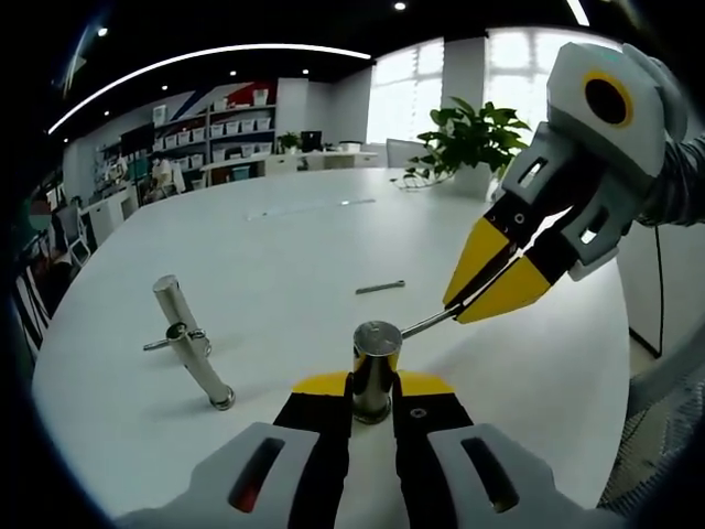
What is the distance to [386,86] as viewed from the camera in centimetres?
326.3

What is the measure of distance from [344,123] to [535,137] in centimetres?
558.1

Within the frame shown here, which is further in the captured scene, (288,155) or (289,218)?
(288,155)

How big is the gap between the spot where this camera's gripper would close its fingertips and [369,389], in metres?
0.016

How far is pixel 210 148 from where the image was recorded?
3.527 m

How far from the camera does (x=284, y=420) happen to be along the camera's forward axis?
0.062m

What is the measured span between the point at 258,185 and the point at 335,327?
710 millimetres

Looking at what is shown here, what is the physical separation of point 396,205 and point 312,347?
16.39 inches

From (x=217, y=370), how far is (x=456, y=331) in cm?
19.0

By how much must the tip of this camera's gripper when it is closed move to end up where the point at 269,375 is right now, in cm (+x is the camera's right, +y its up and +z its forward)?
(-6.9, -1.2, 2.0)

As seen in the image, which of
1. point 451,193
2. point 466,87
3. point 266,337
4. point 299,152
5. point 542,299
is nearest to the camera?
point 266,337

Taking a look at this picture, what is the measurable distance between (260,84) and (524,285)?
6.029m

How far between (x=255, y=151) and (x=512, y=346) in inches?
207.76

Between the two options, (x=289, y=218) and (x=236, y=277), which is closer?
(x=236, y=277)

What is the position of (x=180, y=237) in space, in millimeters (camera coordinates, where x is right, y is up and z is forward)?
(-343, 59, 323)

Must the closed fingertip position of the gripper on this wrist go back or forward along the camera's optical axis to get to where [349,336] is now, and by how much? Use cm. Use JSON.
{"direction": "forward", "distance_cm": 5.8}

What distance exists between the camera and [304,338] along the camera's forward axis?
6.60 inches

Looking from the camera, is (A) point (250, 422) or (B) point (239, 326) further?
(B) point (239, 326)

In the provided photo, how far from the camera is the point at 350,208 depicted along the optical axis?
46.4 centimetres

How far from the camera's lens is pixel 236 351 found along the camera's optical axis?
148 mm

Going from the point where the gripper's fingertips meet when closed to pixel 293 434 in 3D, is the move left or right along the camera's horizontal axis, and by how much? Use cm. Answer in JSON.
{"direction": "left", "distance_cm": 2.5}

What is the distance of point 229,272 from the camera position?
0.778ft

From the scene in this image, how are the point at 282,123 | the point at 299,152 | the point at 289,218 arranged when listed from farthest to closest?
1. the point at 282,123
2. the point at 299,152
3. the point at 289,218

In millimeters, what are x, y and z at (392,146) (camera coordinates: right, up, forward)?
(182, 890, 1505)

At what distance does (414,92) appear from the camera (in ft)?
9.271

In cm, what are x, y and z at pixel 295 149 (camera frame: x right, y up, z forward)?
(-102.2, 172.0, 290.5)

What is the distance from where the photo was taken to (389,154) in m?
1.528
